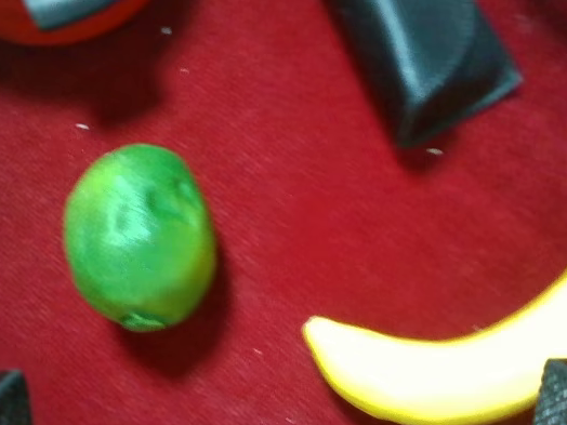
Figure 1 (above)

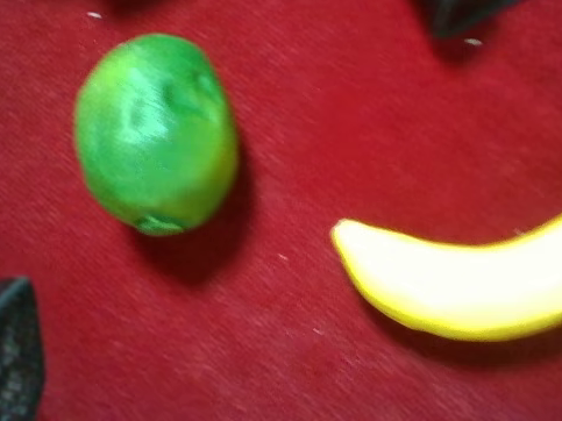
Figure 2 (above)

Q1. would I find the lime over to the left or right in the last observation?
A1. left

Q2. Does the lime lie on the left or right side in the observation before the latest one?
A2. left

